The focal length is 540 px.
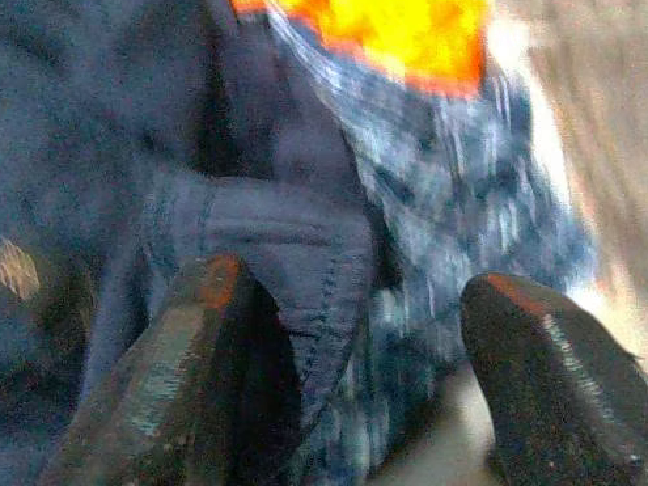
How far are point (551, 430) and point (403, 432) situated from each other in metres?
0.11

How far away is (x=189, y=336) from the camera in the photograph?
0.223 ft

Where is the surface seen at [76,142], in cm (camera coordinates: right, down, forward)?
(-5.7, -2.3, 12.2)

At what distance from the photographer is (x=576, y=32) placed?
1.01m

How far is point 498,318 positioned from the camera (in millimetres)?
85

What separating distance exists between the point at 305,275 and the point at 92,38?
0.283 ft

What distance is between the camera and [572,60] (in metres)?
0.99

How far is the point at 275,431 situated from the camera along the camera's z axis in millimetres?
95

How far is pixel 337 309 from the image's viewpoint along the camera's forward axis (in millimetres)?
99

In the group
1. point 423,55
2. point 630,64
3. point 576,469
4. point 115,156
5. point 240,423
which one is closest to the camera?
point 576,469

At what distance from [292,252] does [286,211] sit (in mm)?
10

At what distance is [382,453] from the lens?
0.17 meters

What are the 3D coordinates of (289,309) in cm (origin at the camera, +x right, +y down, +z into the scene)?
(-0.6, 1.3, 10.0)

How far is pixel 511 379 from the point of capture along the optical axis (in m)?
0.08

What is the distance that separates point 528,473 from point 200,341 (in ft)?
0.16

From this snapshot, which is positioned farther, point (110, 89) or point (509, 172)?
point (509, 172)

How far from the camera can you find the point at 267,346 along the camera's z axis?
3.91 inches

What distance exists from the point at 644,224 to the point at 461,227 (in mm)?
861

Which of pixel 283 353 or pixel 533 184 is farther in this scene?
pixel 533 184

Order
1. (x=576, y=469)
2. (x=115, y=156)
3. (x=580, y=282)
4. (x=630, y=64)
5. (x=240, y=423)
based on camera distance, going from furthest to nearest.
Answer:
(x=630, y=64), (x=580, y=282), (x=115, y=156), (x=240, y=423), (x=576, y=469)

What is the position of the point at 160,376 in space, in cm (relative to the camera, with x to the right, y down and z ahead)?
(-2.0, 1.6, 6.3)

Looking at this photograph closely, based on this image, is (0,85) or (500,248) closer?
(0,85)

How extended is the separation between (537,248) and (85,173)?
13.5 cm
